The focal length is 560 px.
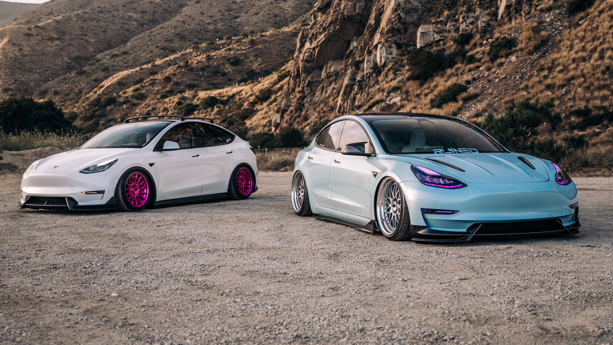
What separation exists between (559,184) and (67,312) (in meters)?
5.33

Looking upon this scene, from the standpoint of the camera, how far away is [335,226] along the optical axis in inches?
317

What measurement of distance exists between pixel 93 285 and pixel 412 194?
3.40 metres

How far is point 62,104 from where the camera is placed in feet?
247

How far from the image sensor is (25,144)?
2463 centimetres

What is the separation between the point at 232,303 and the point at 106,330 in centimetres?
91

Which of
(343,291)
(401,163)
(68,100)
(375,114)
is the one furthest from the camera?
(68,100)

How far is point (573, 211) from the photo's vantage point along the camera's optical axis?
6.48 m

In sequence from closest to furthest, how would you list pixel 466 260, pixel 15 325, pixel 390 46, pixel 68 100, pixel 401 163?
1. pixel 15 325
2. pixel 466 260
3. pixel 401 163
4. pixel 390 46
5. pixel 68 100

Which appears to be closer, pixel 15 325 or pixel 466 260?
pixel 15 325

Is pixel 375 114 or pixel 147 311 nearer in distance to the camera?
pixel 147 311

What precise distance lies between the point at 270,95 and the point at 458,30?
81.8ft

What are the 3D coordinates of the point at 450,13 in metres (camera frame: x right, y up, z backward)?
(10.44, 11.54, -40.60)

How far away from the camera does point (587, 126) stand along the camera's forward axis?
2681 centimetres

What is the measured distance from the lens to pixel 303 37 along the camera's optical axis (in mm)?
52312

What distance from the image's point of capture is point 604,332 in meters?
3.34

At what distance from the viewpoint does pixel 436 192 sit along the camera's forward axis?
6.10 m

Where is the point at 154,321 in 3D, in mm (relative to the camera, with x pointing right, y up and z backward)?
(-1007, -988, -3694)

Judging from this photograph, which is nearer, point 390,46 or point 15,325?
point 15,325

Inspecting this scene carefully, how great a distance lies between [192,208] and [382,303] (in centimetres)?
682

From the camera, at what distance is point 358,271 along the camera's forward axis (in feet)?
16.6

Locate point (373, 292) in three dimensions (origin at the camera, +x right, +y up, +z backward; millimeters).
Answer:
(521, -931, -4353)

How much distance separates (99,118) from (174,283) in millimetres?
69976
